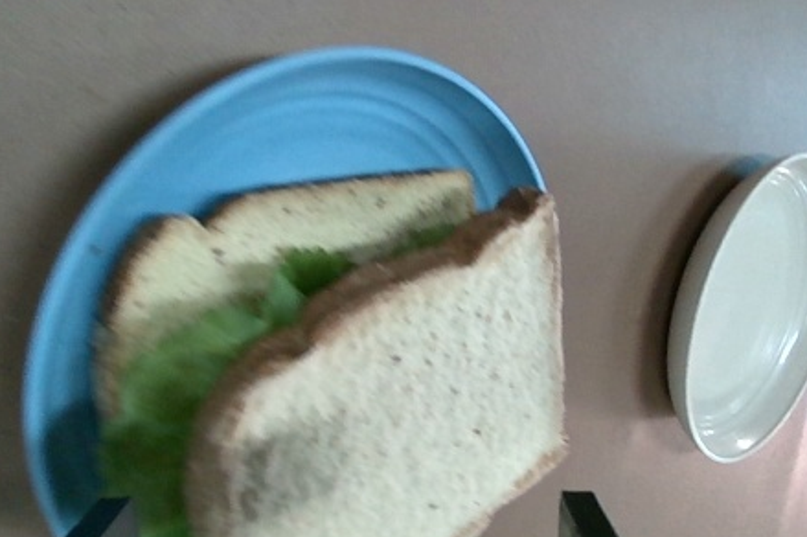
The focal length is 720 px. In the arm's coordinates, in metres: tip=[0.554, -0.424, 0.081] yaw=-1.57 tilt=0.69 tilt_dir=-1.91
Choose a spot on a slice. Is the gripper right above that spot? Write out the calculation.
Slice: pixel (364, 440)
Where the gripper would land: (272, 439)
Gap right in the image ~ 0.029 m
Gap up in the image ~ -0.012 m
Image right, in the arm's axes = (cos(yaw), sin(yaw)) = (cos(-1.57), sin(-1.57)) = (0.001, -1.000)
Image up, in the arm's axes = (-sin(yaw), cos(yaw)) = (1.000, 0.001)
Move = gap right * image right + gap up * image up = 0.029 * (0.001, -1.000) + (-0.012) * (1.000, 0.001) = (-0.012, -0.029) m
Goal = tip + move = (0.554, -0.424) + (-0.012, -0.029) = (0.542, -0.453) m
Length of the move = sqrt((-0.012)**2 + (-0.029)**2) = 0.031 m
Lined up (within 0.02 m)? 0.031 >= 0.02, so no
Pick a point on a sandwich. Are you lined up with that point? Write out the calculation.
Sandwich: pixel (328, 366)
Where the gripper would land: (272, 439)
Gap right in the image ~ 0.019 m
Gap up in the image ~ 0.015 m
Image right, in the arm's axes = (cos(yaw), sin(yaw)) = (cos(-1.57), sin(-1.57)) = (0.001, -1.000)
Image up, in the arm's axes = (-sin(yaw), cos(yaw)) = (1.000, 0.001)
Move = gap right * image right + gap up * image up = 0.019 * (0.001, -1.000) + 0.015 * (1.000, 0.001) = (0.015, -0.019) m
Goal = tip + move = (0.554, -0.424) + (0.015, -0.019) = (0.569, -0.443) m
Length of the move = sqrt(0.015**2 + (-0.019)**2) = 0.024 m
Lined up (within 0.02 m)? 0.024 >= 0.02, so no
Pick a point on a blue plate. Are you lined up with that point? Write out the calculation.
Blue plate: pixel (340, 113)
Where the gripper would land: (272, 439)
Gap right in the image ~ 0.054 m
Gap up in the image ~ 0.079 m
Image right, in the arm's axes = (cos(yaw), sin(yaw)) = (cos(-1.57), sin(-1.57)) = (0.001, -1.000)
Image up, in the arm's axes = (-sin(yaw), cos(yaw)) = (1.000, 0.001)
Move = gap right * image right + gap up * image up = 0.054 * (0.001, -1.000) + 0.079 * (1.000, 0.001) = (0.079, -0.054) m
Goal = tip + move = (0.554, -0.424) + (0.079, -0.054) = (0.633, -0.478) m
Length of the move = sqrt(0.079**2 + (-0.054)**2) = 0.096 m
Lined up (within 0.02 m)? 0.096 >= 0.02, so no
